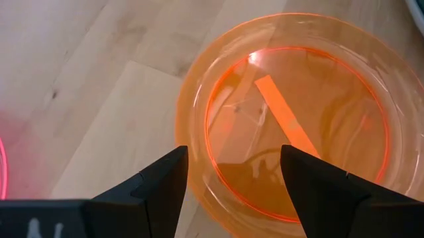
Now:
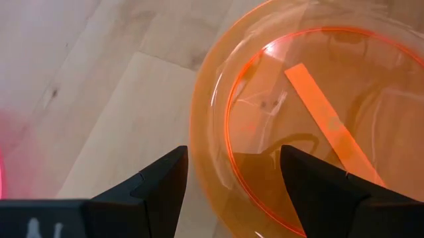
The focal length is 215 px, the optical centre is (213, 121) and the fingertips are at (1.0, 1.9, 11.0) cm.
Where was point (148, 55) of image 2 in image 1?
[140, 64]
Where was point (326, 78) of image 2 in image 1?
[289, 89]
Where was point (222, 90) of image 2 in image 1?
[202, 97]
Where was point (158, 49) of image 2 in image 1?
[149, 59]
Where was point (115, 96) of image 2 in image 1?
[110, 100]
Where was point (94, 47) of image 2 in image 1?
[92, 55]
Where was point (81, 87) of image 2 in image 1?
[79, 91]
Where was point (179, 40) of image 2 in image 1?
[167, 52]
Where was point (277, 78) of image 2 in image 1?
[249, 88]
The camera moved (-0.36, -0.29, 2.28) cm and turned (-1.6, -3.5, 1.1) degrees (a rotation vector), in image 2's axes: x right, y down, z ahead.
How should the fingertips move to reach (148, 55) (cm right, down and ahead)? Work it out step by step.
Same point in image 1: (140, 64)
Lens distortion: small
Without the rotation = (140, 64) rotated by (1.6, 3.5, -1.1) degrees = (153, 60)
Parallax in x = 153 − 148 = 5 px, too small to triangulate
Depth ≈ 13.8 cm
Right of the camera = (x − centre x) × depth / focal length = (148 − 213) × 13.8 / 215 = -4.2 cm
Down from the camera = (y − centre y) × depth / focal length = (55 − 121) × 13.8 / 215 = -4.2 cm
Offset = (right, down, depth) − fingertips = (-4.2, -4.2, 13.8) − (1.0, 1.9, 11.0) = (-5.2, -6.1, 2.8) cm
Would the fingertips close on that exact spot? no
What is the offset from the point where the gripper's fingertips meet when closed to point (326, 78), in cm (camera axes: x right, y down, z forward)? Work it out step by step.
Same point in image 1: (289, 89)
Lens distortion: small, but the shift is too small to rely on once the turn is undone
Depth ≈ 11.9 cm
Right of the camera = (x − centre x) × depth / focal length = (326 − 213) × 11.9 / 215 = 6.3 cm
Down from the camera = (y − centre y) × depth / focal length = (78 − 121) × 11.9 / 215 = -2.4 cm
Offset = (right, down, depth) − fingertips = (6.3, -2.4, 11.9) − (1.0, 1.9, 11.0) = (5.3, -4.3, 0.9) cm
Would the fingertips close on that exact spot? no
